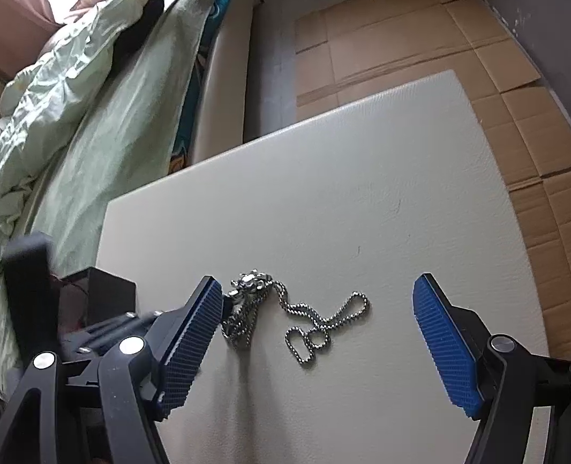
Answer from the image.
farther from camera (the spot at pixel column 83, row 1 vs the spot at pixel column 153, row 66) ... the spot at pixel column 83, row 1
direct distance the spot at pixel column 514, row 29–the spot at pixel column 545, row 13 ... 220 mm
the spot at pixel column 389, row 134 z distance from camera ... 235 mm
